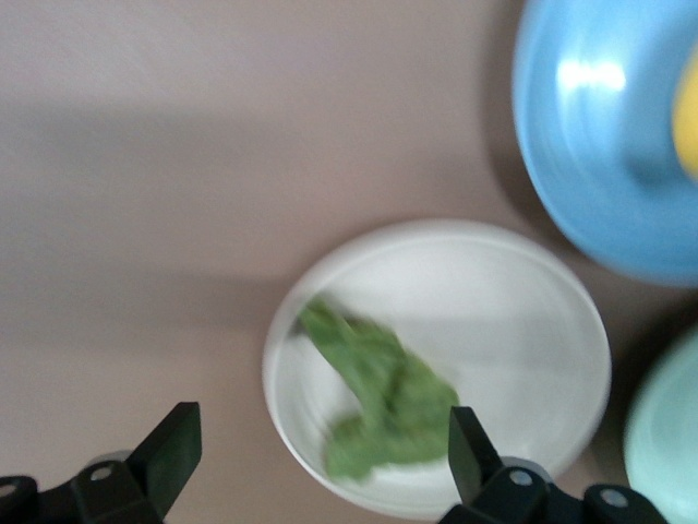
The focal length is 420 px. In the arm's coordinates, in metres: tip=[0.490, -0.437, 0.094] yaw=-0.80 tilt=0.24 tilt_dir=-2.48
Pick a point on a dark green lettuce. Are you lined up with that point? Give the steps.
Dark green lettuce: pixel (382, 399)
Where the gripper would land: (337, 331)
Offset right in the picture ~ 0.025 m
Offset up in the picture ~ -0.043 m
Picture right, in the arm's axes = (cos(yaw), sin(yaw)) = (cos(-0.80), sin(-0.80)) = (0.697, -0.717)
Picture up, in the arm's axes = (-sin(yaw), cos(yaw)) = (0.717, 0.697)
Move = offset right * picture right + offset up * picture up = 0.025 * (0.697, -0.717) + (-0.043) * (0.717, 0.697) = (-0.013, -0.048) m
Target = tip + move = (0.490, -0.437) + (-0.013, -0.048) = (0.477, -0.485) m
Distance to move = sqrt((-0.013)**2 + (-0.048)**2) = 0.050 m
Lined up (within 0.02 m)? 0.050 >= 0.02, so no
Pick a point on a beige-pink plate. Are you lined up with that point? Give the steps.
Beige-pink plate: pixel (525, 284)
Where the gripper would land: (337, 331)
Offset right in the picture ~ 0.106 m
Offset up in the picture ~ 0.026 m
Picture right, in the arm's axes = (cos(yaw), sin(yaw)) = (cos(-0.80), sin(-0.80)) = (0.697, -0.717)
Picture up, in the arm's axes = (-sin(yaw), cos(yaw)) = (0.717, 0.697)
Move = offset right * picture right + offset up * picture up = 0.106 * (0.697, -0.717) + 0.026 * (0.717, 0.697) = (0.093, -0.058) m
Target = tip + move = (0.490, -0.437) + (0.093, -0.058) = (0.583, -0.495) m
Distance to move = sqrt(0.093**2 + (-0.058)**2) = 0.110 m
Lined up (within 0.02 m)? 0.110 >= 0.02, so no
